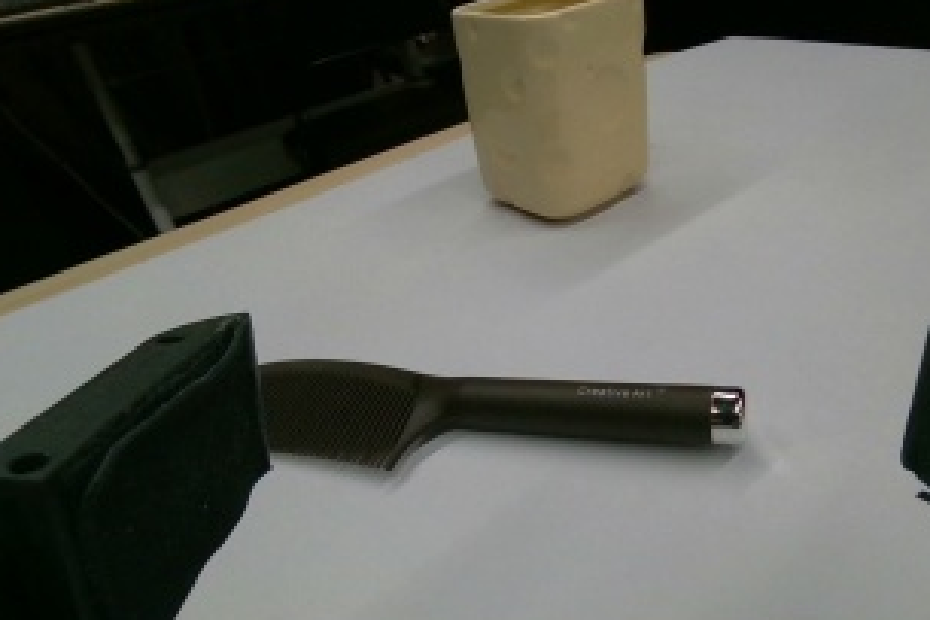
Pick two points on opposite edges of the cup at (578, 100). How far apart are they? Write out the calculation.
Actual size: about 9.9 cm
Endpoints: (467, 105), (646, 98)
Size in pixels = sqrt((646 - 467)^2 + (105 - 98)^2) = 179 px
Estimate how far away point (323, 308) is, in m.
0.327
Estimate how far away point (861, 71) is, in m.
0.546
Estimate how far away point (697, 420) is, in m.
0.208
